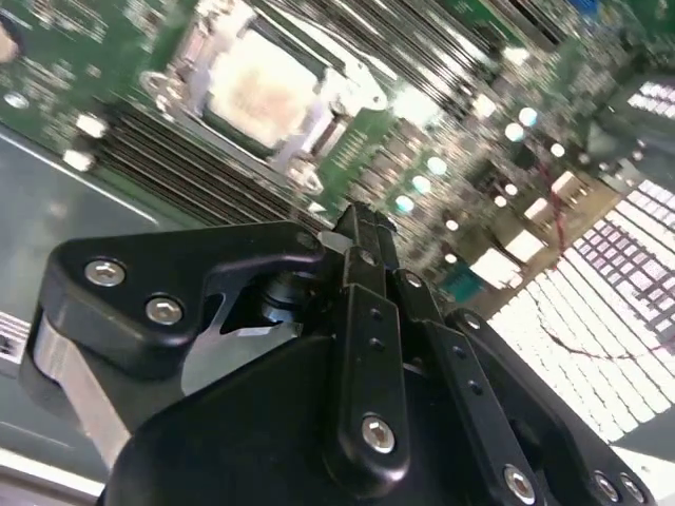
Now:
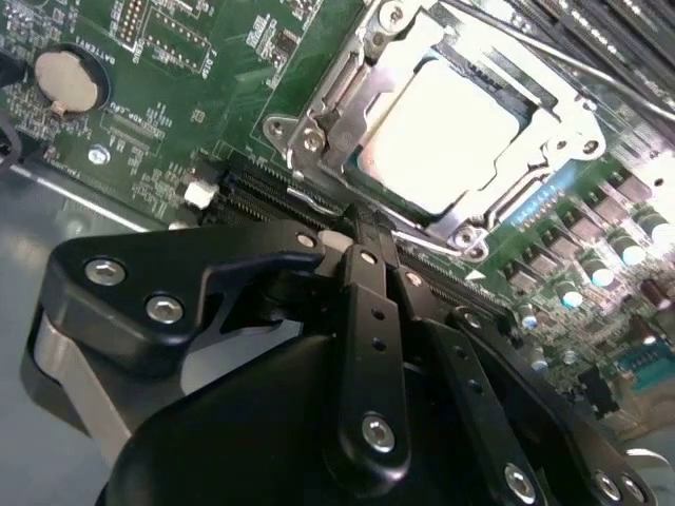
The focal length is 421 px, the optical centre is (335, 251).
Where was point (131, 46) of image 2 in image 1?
[41, 15]
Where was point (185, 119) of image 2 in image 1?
[83, 74]
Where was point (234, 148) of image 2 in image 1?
[120, 96]
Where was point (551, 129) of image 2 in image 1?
[342, 84]
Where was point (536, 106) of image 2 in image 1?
[327, 67]
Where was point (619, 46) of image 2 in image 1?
[375, 27]
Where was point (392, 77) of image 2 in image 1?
[226, 42]
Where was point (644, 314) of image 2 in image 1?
[451, 242]
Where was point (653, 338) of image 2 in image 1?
[455, 259]
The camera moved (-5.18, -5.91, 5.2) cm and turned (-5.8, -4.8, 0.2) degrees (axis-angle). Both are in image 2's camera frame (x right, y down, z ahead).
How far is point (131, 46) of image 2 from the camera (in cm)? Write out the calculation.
Same point in image 1: (41, 15)
Lens distortion: small
Without the rotation = (41, 15) rotated by (5.8, 4.8, -0.2) degrees = (74, -28)
Parallax in y = -28 − 46 = -74 px
Pixels from centre = -28 − 251 = -279 px
Depth = (focal length × move down − pixels from centre × move ahead) ÷ parallax = (421 × (-5.91) − (-279) × 5.2) ÷ (-74) = (-2488.11 − (-1450.8)) ÷ (-74) = -1037.31 ÷ (-74) = 14.0 cm
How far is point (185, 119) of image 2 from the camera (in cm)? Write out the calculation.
Same point in image 1: (83, 74)
Lens distortion: small
Without the rotation = (83, 74) rotated by (5.8, 4.8, -0.2) degrees = (117, 32)
Parallax in y = 32 − 119 = -87 px
Pixels from centre = 32 − 251 = -219 px
Depth = (focal length × move down − pixels from centre × move ahead) ÷ parallax = (421 × (-5.91) − (-219) × 5.2) ÷ (-87) = (-2488.11 − (-1138.8)) ÷ (-87) = -1349.31 ÷ (-87) = 15.5 cm
